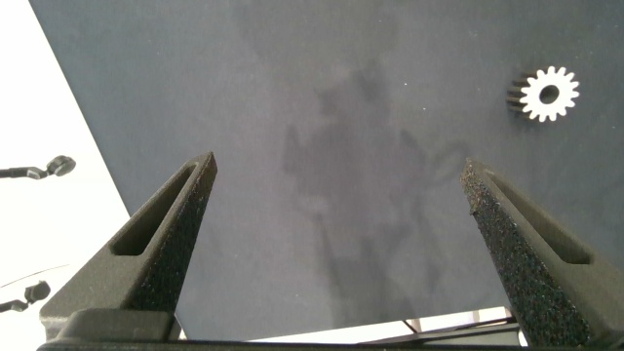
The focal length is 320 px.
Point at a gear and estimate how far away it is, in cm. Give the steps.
Location: (540, 96)
Edges: (536, 72), (552, 120)
Size in pixels = sqrt((552 - 536)**2 + (120 - 72)**2) = 51 px
Real size ~ 4.2 cm
Depth = focal length * real size / size in pixels = 320 * 4.2 / 51 = 26.4 cm
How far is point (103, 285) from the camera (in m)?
0.069
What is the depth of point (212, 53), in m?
0.298
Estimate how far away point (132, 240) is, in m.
0.083
